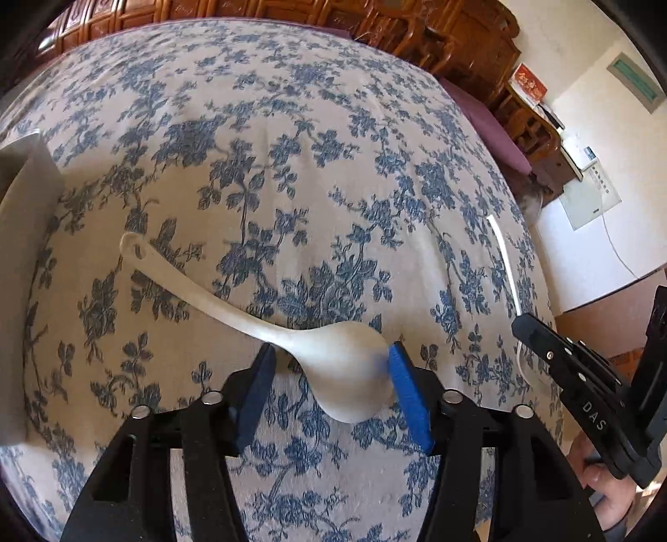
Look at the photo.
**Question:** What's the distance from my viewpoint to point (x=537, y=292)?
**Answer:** 25.0 centimetres

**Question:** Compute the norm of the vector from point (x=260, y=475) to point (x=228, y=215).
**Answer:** 14.9 centimetres

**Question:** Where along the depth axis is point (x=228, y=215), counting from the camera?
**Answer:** 14.4 centimetres

